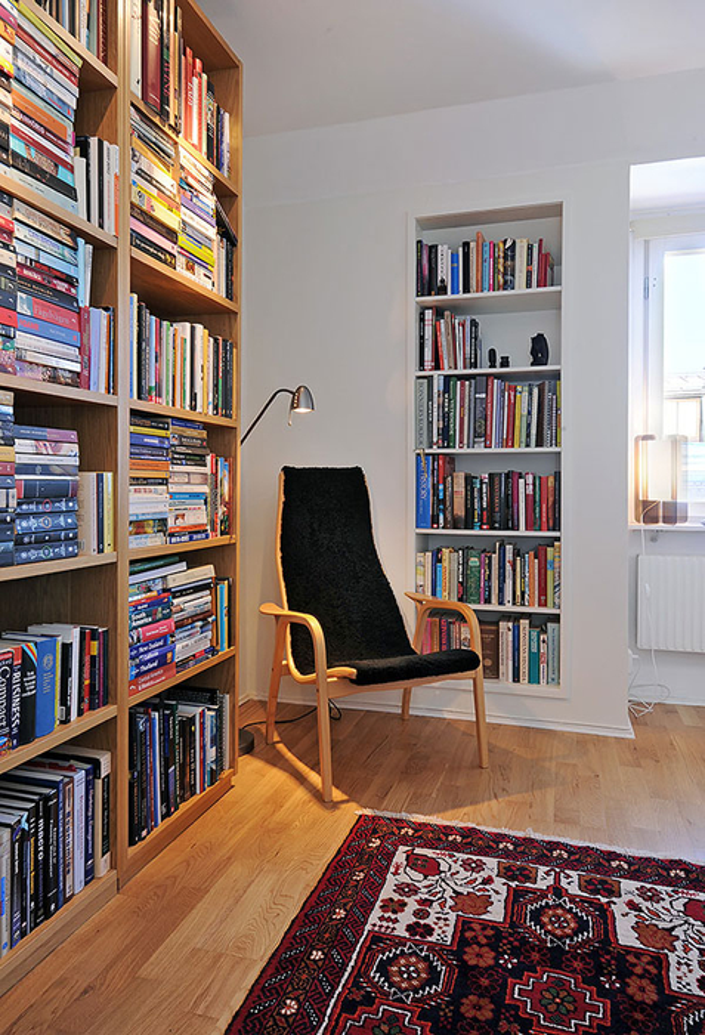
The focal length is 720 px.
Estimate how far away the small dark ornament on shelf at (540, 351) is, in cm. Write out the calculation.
Opposite edges: (539, 332), (539, 366)
Physical size: about 14.2 cm
Apparent size = 366 - 332 = 34 px
Depth = focal length * physical size / apparent size = 720 * 14.2 / 34 = 300.7 cm
